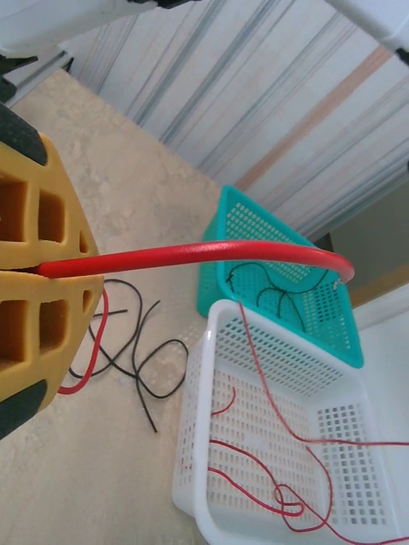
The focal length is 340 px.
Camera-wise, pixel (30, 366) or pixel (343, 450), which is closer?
Pixel (30, 366).

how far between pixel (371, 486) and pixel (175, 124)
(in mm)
About 792mm.

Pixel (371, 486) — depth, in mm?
About 488mm.

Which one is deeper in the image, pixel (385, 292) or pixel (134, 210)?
Pixel (385, 292).

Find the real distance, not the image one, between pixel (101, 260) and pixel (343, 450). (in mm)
About 604mm.

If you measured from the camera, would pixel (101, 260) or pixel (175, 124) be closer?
Pixel (101, 260).

